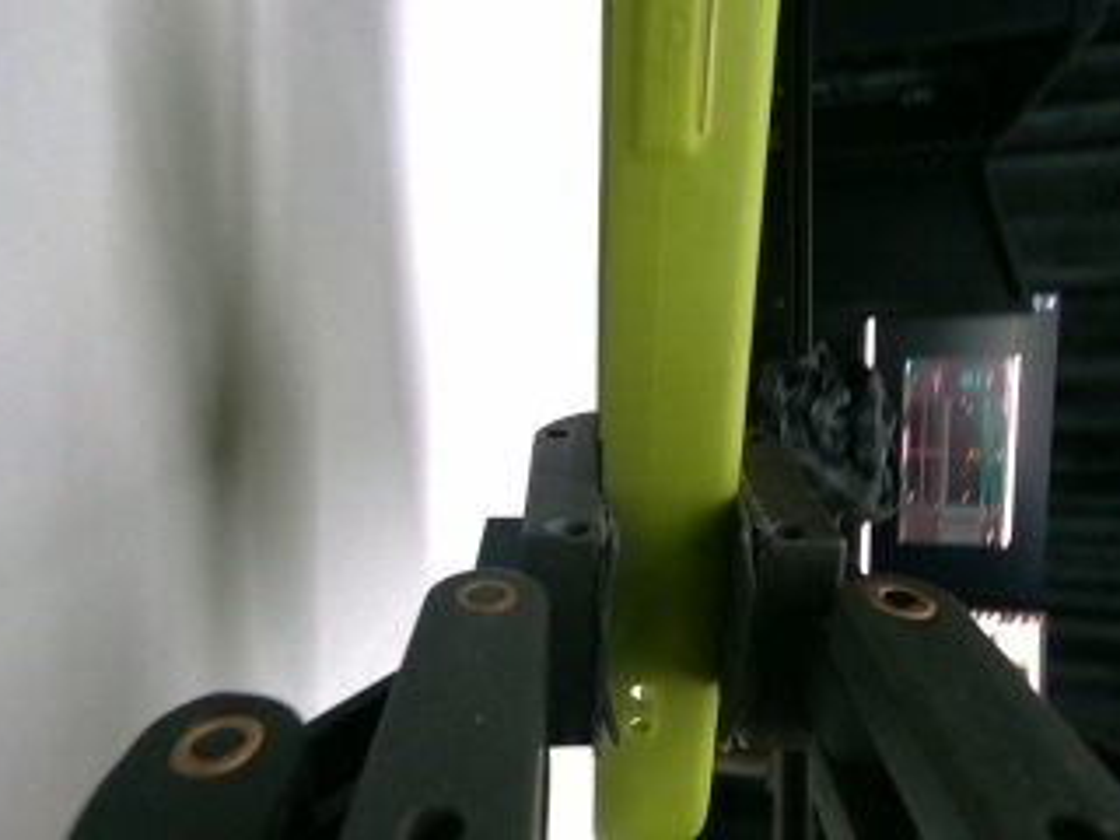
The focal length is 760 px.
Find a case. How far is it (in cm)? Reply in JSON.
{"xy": [687, 264], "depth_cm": 7.4}
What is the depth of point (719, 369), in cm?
7.7
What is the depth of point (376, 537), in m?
0.181
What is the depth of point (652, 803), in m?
0.092
